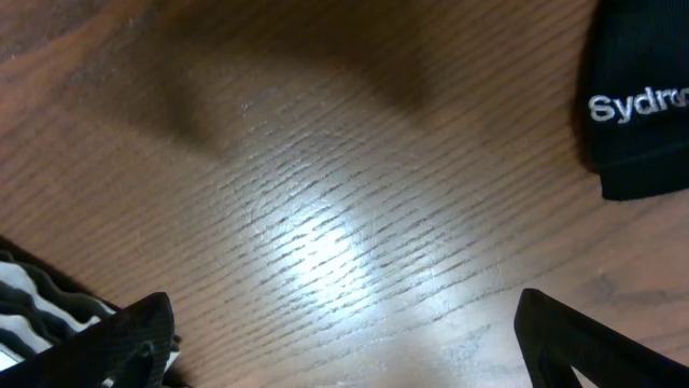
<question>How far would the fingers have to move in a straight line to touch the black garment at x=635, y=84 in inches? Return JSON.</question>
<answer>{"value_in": 4.9}</answer>
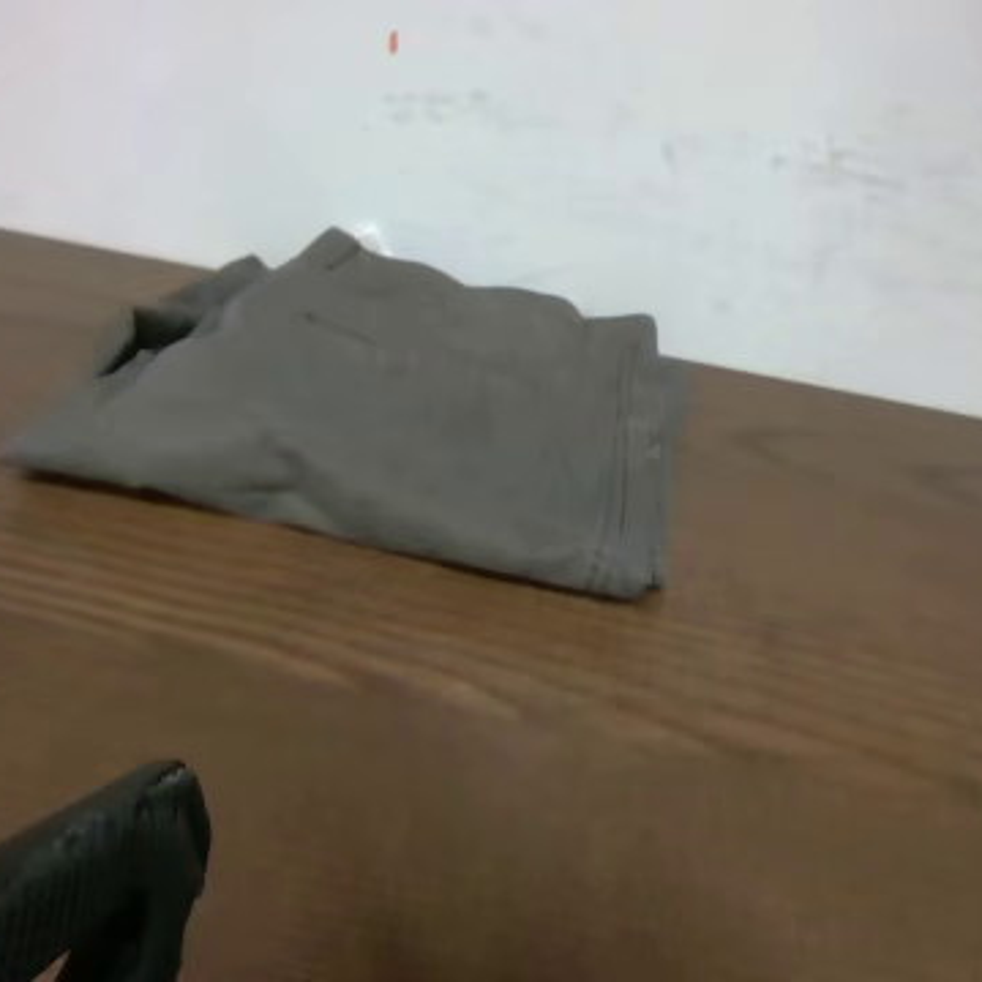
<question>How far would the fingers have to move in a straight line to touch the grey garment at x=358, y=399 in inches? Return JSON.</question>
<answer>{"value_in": 14.2}</answer>
